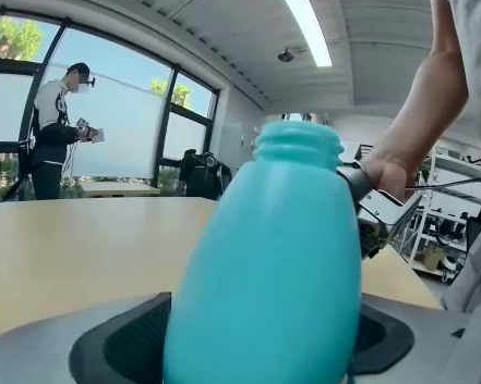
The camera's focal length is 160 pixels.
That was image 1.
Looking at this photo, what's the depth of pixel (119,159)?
6.6ft
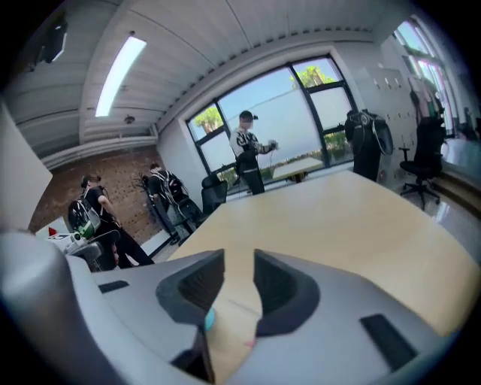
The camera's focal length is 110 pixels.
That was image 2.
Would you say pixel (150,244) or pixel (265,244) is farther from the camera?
Pixel (150,244)
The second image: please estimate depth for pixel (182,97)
6.1ft
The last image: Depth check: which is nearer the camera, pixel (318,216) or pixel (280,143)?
Pixel (318,216)
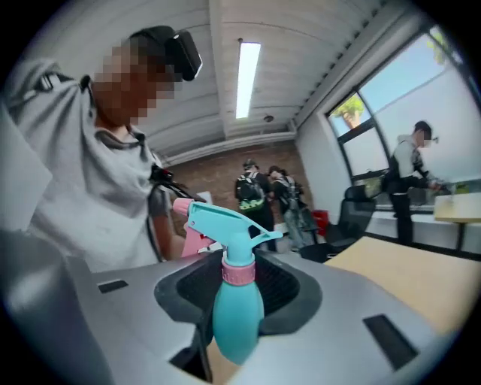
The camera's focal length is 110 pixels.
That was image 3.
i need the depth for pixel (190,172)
9.3ft
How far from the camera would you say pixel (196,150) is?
7.9ft
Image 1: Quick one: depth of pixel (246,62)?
8.2ft
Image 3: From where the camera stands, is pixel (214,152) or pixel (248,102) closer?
Pixel (248,102)
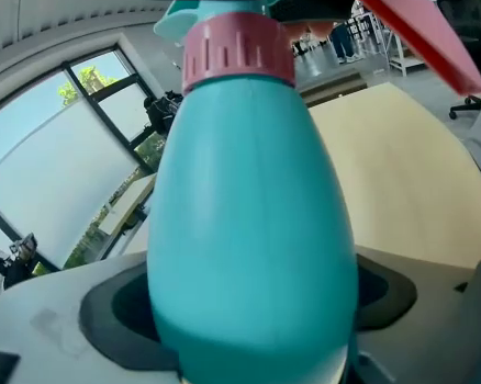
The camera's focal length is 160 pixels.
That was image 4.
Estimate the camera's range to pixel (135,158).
7.1ft
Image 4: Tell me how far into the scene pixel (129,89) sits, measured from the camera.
6.8ft
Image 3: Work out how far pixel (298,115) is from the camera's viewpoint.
7.6ft
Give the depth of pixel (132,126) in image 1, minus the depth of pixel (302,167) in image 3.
-2.8ft
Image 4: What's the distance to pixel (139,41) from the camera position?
6.0ft
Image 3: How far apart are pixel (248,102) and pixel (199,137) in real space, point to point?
5.0ft
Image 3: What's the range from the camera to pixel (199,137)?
8.1ft
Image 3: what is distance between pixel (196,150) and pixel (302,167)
9.2ft
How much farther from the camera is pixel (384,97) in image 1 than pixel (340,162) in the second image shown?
1.1ft
